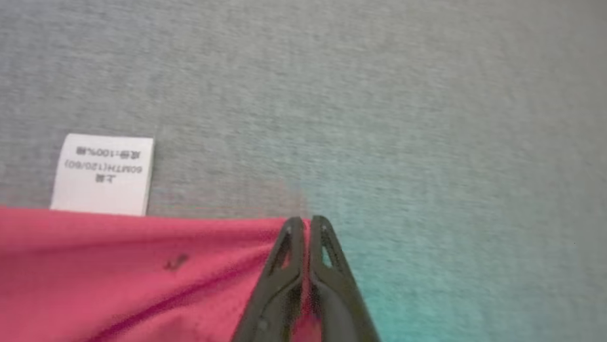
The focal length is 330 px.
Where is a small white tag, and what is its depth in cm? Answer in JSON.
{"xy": [103, 172], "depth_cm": 9.9}
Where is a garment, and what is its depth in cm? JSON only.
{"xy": [56, 308], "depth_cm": 8.2}
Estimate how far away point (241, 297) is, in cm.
9.4
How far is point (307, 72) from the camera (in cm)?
13.8
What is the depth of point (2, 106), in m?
0.103
